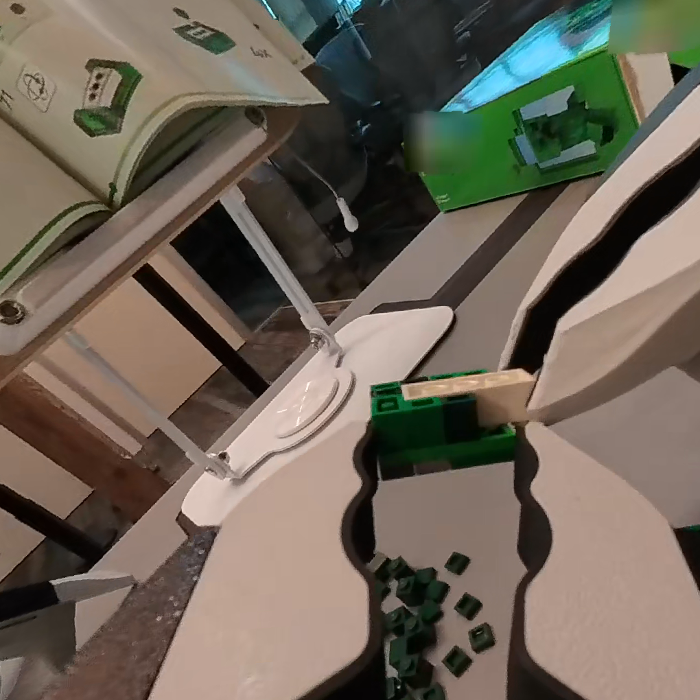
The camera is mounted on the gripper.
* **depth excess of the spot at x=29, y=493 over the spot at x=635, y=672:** 3.33 metres
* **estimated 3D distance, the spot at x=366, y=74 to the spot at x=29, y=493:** 3.10 metres
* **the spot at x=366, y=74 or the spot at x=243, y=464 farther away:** The spot at x=366, y=74
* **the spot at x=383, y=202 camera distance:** 3.27 metres
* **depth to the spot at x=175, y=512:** 0.45 metres
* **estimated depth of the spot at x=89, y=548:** 1.75 metres
